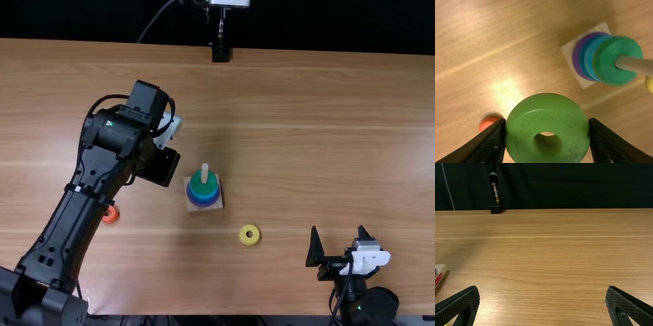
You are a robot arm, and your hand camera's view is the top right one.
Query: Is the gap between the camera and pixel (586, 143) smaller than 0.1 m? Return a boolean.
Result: True
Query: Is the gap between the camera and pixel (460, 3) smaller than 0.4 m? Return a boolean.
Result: True
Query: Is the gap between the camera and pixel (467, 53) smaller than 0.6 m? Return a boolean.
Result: True
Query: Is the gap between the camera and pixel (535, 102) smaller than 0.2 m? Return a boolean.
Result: True
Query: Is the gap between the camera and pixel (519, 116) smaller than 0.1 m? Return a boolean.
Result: True
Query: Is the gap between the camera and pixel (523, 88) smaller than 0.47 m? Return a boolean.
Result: True
